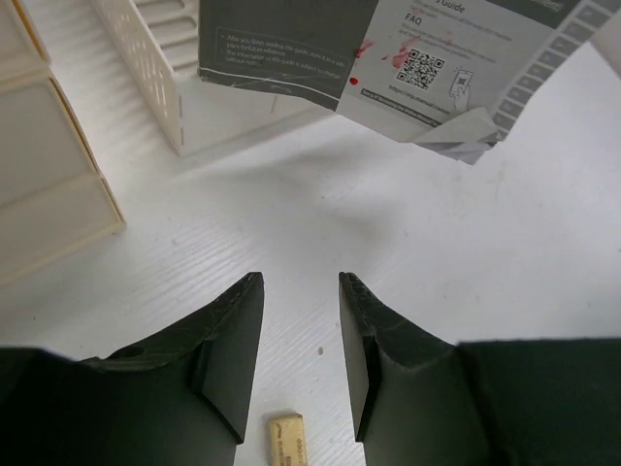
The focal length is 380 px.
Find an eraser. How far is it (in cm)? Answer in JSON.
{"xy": [287, 439], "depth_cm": 25.1}
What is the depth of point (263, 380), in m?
0.269
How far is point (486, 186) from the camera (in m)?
0.385
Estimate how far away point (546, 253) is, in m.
0.380
